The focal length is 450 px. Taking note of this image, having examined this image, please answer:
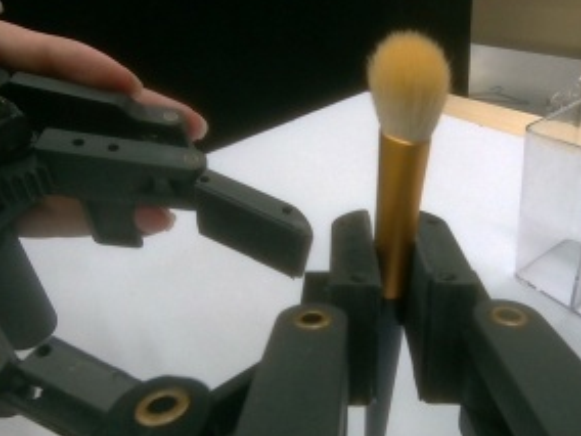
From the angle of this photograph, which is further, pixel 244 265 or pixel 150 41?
pixel 150 41

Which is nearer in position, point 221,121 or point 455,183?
point 455,183

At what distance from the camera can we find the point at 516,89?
2.109 meters

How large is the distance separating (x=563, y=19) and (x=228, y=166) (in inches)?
59.18

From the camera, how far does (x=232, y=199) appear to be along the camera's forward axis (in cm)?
12.3

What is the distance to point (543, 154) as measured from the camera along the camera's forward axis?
210 mm

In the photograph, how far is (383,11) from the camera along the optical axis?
3.932 ft

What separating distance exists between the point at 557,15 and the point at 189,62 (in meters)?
1.301

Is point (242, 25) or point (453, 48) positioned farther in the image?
point (453, 48)

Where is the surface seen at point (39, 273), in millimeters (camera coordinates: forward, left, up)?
(390, 203, -45)

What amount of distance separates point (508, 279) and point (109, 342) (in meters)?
0.259

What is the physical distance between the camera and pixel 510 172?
0.369m

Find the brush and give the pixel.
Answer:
(401,191)

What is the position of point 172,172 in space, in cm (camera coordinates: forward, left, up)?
(14.1, 3.5, 1.4)

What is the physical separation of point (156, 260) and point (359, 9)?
100.9 centimetres

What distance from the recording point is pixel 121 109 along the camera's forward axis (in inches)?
5.98

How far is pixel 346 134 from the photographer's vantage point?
500 mm

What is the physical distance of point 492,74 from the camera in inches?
91.98
